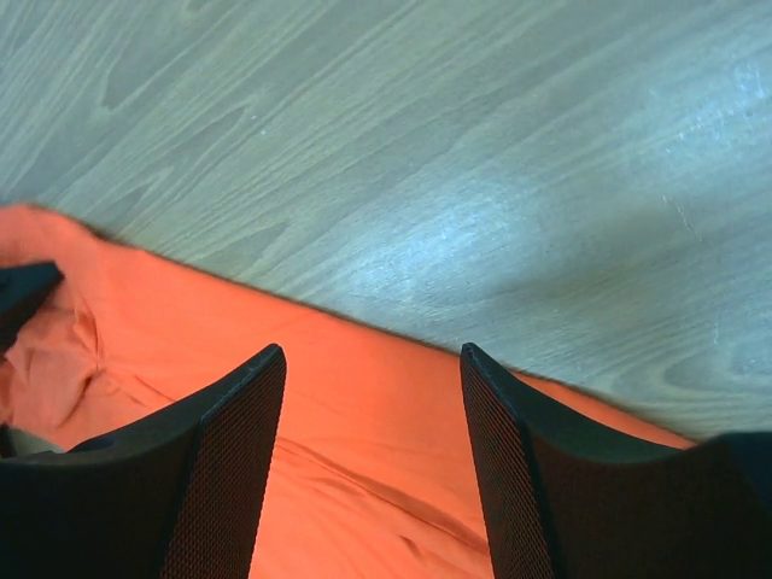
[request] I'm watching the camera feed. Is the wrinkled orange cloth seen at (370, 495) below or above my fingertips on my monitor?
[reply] below
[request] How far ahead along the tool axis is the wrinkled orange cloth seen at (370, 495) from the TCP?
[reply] 0.006 m
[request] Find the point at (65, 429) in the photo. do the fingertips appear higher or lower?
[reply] higher
